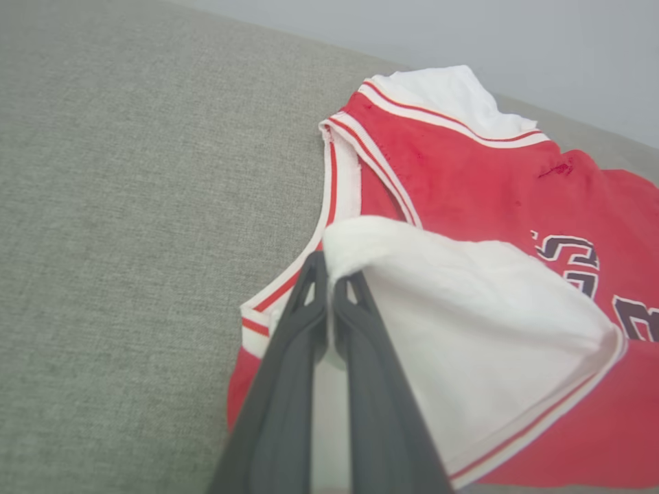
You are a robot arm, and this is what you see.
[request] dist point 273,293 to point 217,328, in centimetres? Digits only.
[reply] 3.0
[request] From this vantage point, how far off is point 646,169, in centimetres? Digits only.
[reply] 33.3
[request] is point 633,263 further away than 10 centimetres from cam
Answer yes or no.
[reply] Yes
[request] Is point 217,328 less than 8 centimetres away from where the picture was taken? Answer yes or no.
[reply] No
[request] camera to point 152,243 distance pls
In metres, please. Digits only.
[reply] 0.168
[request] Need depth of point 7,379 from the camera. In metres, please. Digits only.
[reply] 0.129
